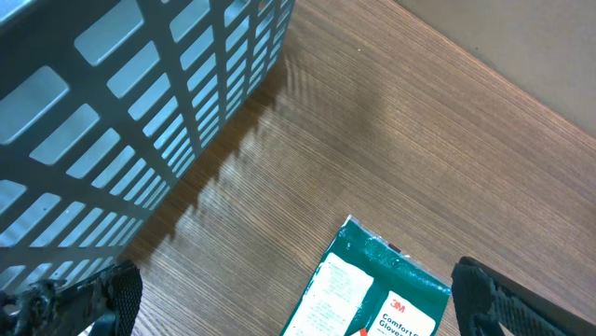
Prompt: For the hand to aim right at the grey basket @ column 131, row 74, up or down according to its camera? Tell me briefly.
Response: Up in the wrist-cam view.

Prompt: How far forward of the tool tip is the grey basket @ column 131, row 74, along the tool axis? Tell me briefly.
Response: Roughly 61 mm ahead of the tips.

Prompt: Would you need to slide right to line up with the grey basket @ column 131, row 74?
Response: No.

